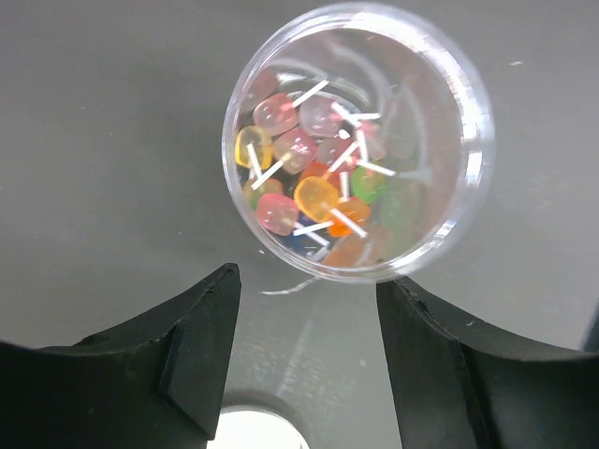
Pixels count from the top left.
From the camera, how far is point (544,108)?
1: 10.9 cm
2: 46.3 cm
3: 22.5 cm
3
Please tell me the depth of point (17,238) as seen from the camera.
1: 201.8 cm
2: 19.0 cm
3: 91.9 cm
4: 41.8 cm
2
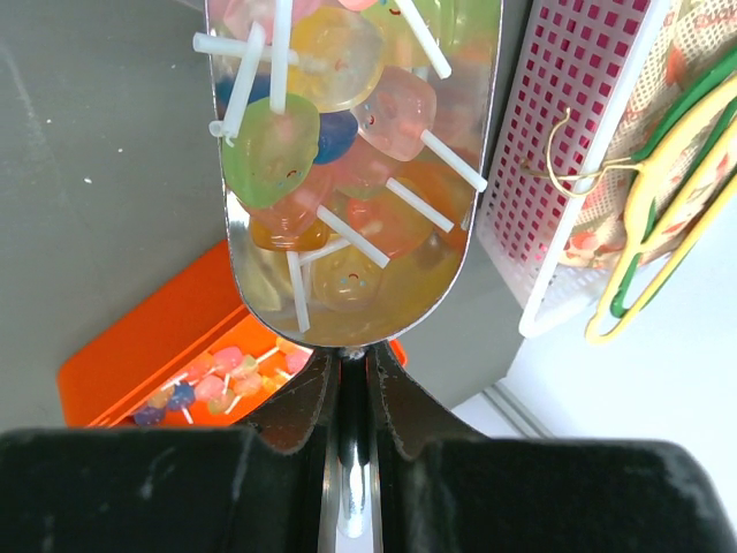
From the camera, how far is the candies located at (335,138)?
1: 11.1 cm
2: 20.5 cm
1
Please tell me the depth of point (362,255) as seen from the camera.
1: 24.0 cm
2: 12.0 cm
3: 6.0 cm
2
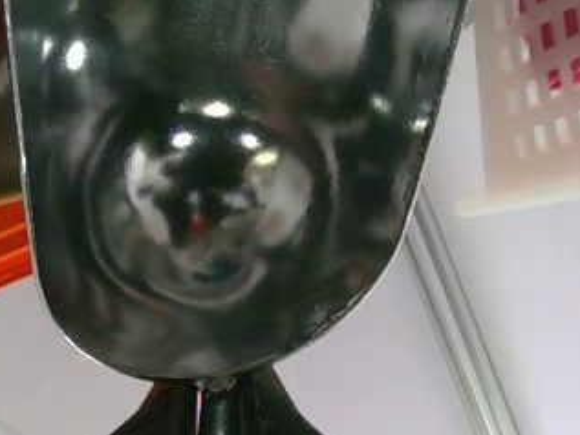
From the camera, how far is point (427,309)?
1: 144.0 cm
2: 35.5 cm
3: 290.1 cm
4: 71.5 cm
4
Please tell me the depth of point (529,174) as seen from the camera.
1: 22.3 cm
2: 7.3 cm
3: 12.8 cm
1
